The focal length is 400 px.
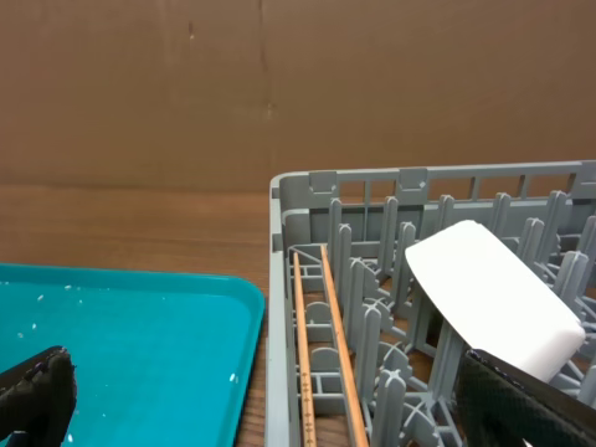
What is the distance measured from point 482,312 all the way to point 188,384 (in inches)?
8.35

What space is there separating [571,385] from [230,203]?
45.8cm

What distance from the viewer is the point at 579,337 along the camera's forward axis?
8.82 inches

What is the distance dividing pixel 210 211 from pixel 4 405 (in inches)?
20.66

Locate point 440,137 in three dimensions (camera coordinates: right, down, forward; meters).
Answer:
(0.190, -0.116, 0.557)

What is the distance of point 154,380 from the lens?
30.5 cm

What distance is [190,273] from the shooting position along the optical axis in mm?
441

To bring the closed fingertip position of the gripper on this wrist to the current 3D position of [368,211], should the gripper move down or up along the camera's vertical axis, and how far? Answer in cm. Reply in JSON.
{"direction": "up", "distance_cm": 4.7}

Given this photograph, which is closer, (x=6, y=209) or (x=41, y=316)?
(x=41, y=316)

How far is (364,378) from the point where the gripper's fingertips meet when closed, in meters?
0.185

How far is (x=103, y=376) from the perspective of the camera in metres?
0.306

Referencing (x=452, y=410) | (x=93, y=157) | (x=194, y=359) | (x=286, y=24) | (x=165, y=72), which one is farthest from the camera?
(x=93, y=157)

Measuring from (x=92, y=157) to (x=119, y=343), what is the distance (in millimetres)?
427

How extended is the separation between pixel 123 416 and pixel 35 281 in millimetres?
230

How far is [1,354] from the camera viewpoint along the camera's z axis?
32.5cm

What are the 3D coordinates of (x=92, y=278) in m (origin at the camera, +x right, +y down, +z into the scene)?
(-0.220, 0.059, 0.415)

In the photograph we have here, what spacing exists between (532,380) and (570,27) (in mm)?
547

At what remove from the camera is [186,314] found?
0.375m

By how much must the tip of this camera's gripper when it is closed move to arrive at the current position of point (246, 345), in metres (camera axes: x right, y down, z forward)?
(-0.036, 0.069, 0.243)

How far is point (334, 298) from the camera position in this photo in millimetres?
345

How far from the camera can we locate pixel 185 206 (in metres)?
0.597

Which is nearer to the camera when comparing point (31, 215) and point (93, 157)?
point (31, 215)

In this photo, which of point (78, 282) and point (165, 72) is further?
point (165, 72)

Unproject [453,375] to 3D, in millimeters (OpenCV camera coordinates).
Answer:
(98, 96, 262)

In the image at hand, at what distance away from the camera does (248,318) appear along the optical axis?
1.217 ft

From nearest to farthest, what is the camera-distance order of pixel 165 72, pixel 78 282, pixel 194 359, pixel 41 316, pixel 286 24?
pixel 194 359 < pixel 41 316 < pixel 78 282 < pixel 286 24 < pixel 165 72

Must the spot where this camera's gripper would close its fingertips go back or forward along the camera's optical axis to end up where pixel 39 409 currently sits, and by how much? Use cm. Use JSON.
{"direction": "back", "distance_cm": 1.8}
